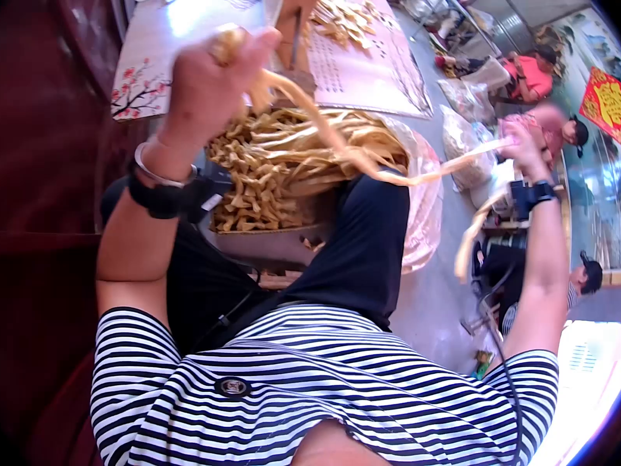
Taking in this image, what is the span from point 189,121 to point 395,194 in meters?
0.37

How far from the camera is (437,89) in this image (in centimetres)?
128.4

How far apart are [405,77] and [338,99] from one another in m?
0.22

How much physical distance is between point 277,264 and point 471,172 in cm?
118.2

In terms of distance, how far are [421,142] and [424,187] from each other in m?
0.12

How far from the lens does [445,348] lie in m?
1.17

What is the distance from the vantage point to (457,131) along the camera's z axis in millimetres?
1144

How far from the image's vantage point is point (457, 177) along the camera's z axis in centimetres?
120.3

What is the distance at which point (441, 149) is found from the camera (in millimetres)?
1224

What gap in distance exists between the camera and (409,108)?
0.41 meters

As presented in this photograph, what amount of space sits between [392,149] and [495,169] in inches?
46.09

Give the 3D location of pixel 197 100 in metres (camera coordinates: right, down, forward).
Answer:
(-0.080, -0.093, 0.136)

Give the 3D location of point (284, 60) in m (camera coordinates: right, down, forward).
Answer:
(-0.035, -0.247, 0.276)

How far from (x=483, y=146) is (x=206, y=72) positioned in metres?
0.51

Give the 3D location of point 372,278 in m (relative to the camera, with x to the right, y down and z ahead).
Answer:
(0.108, 0.080, 0.405)

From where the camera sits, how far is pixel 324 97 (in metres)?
0.33

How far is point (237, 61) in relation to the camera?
0.13m

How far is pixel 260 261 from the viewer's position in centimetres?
78.3
